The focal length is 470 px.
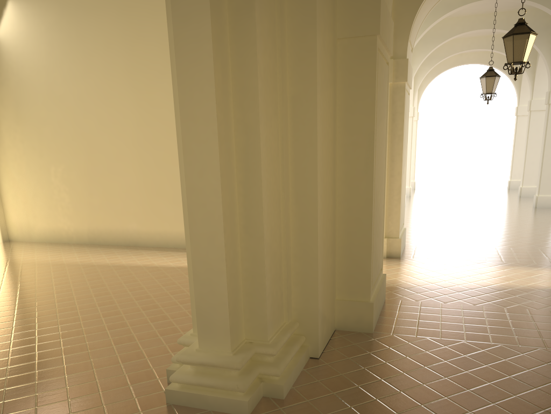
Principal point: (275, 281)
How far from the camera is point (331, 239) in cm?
577

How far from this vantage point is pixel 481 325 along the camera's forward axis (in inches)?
250

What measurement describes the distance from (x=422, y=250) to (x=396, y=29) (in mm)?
4657

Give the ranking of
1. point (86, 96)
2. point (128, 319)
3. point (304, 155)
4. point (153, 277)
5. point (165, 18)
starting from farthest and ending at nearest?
point (86, 96)
point (165, 18)
point (153, 277)
point (128, 319)
point (304, 155)

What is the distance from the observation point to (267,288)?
4.67 m

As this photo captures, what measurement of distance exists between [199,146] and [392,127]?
22.0 feet

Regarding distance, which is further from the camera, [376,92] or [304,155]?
[376,92]

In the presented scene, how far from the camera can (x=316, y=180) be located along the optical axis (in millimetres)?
4967

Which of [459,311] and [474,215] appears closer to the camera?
[459,311]

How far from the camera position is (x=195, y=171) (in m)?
4.17

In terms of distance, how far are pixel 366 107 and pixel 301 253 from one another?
193 cm

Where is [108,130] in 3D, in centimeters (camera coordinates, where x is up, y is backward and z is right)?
(381, -1185, -419)

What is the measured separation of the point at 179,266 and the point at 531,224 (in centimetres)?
1037

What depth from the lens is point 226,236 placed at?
430 cm

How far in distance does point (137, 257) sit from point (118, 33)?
17.3ft

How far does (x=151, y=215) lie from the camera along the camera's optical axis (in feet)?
39.7

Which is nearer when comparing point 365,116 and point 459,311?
point 365,116

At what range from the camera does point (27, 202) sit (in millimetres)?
13310

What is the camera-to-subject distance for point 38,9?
11.6 metres

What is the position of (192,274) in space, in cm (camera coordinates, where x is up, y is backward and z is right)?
(8, -487, -86)

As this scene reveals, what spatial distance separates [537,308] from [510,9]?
13512 millimetres

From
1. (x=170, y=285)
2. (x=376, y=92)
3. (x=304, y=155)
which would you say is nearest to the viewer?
(x=304, y=155)

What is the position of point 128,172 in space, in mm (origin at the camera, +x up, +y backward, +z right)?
(2796, -11989, -3744)
